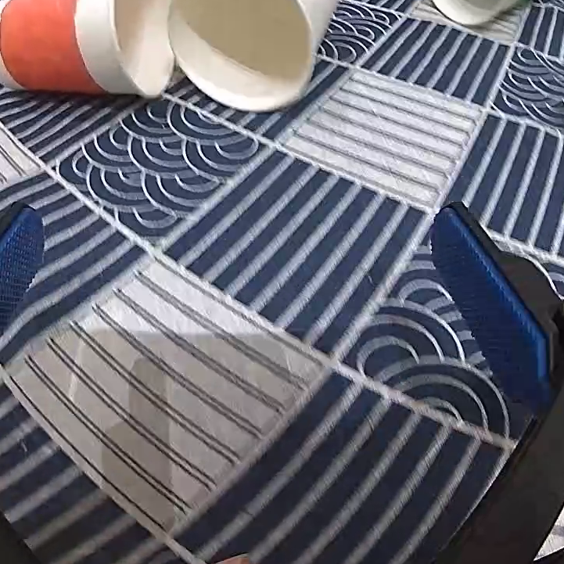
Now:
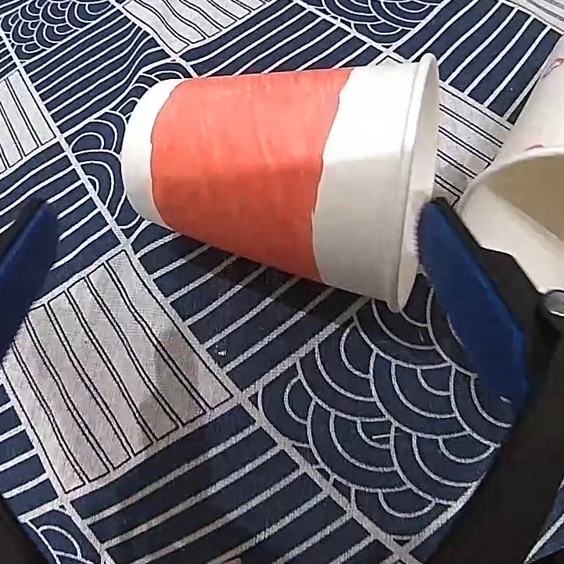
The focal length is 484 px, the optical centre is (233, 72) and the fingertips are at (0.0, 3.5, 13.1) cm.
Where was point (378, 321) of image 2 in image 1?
[135, 121]
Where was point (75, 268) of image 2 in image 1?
out of view
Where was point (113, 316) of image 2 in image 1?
out of view
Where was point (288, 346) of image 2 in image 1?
[79, 139]
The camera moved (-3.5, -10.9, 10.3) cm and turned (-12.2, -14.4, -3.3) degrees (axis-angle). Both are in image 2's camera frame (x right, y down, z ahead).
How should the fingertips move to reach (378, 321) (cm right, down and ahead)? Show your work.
Match in image 1: (135, 121)
Lens distortion: too large to triangulate
Estimated depth ≈ 13.6 cm
Right of the camera ≈ 4.7 cm
Down from the camera ≈ 8.1 cm
Offset = (right, down, depth) - fingertips = (4.7, 8.1, 13.6) - (0.0, 3.5, 13.1) = (4.7, 4.6, 0.5) cm
Between the fingers? no
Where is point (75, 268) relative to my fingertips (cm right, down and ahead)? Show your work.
Match in image 1: out of view, so can't triangulate
Estimated depth ≈ 17.2 cm
Right of the camera ≈ -6.2 cm
Down from the camera ≈ 7.7 cm
Offset = (right, down, depth) - fingertips = (-6.2, 7.7, 17.2) - (0.0, 3.5, 13.1) = (-6.2, 4.2, 4.1) cm
Between the fingers? no
